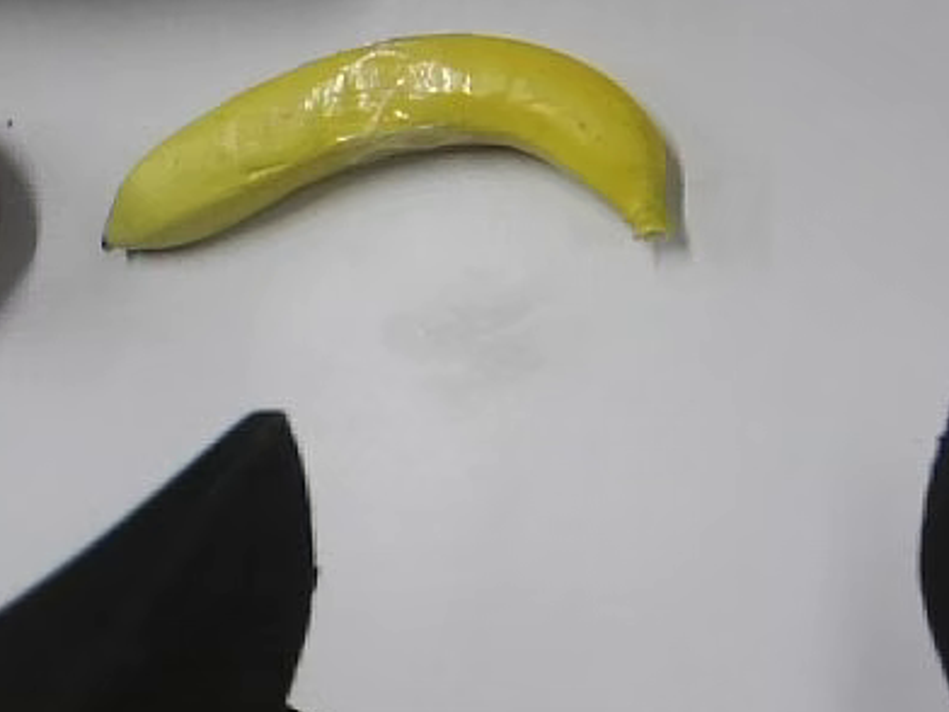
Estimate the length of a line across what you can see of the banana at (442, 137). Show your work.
Actual size ≈ 15.6 cm
Opposite edges: (161, 145), (657, 132)
Size in the image = √((657 − 161)² + (145 − 132)²) = 496 px
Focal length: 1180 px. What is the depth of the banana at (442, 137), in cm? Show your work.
Distance from the camera = focal length × actual size ÷ size in the image = 1180 × 15.6 ÷ 496 = 37.1 cm
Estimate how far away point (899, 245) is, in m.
0.372
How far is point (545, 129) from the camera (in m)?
0.362
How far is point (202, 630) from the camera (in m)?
0.095
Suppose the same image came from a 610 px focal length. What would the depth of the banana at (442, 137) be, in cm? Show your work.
Distance from the camera = focal length × actual size ÷ size in the image = 610 × 15.6 ÷ 496 = 19.2 cm
